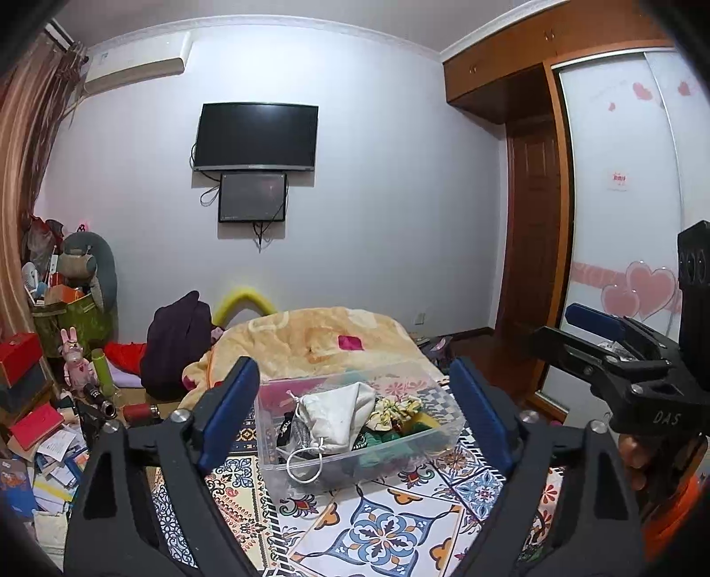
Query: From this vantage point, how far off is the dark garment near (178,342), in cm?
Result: Roughly 76.1 centimetres.
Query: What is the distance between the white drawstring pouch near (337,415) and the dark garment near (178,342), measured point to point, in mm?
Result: Roughly 745 millimetres.
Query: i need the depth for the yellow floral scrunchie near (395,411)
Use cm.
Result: Roughly 31.5 centimetres.
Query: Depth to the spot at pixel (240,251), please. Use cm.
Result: Roughly 153.8 centimetres.
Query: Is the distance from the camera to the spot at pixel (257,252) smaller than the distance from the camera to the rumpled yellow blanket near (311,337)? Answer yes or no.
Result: No.
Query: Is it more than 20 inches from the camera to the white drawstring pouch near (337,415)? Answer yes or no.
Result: No.
